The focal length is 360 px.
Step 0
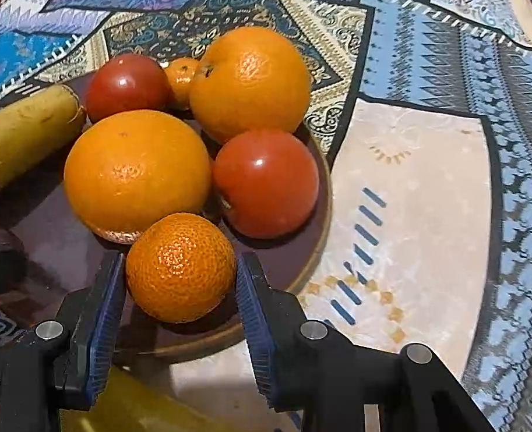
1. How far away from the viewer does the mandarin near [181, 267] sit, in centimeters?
Approximately 10.5 cm.
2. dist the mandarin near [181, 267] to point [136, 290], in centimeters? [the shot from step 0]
roughly 1.8 cm
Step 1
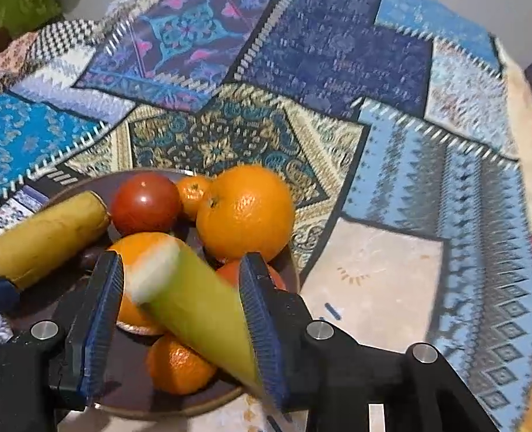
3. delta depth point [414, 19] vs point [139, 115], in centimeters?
About 6.5 cm further away.
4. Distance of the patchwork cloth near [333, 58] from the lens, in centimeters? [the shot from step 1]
It's about 37.7 cm away.
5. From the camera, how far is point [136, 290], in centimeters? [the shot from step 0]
Roughly 10.8 cm.
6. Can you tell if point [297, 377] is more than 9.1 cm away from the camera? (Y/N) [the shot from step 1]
N
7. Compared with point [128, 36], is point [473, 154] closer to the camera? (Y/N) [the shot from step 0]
Y
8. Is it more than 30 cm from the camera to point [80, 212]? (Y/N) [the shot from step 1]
N
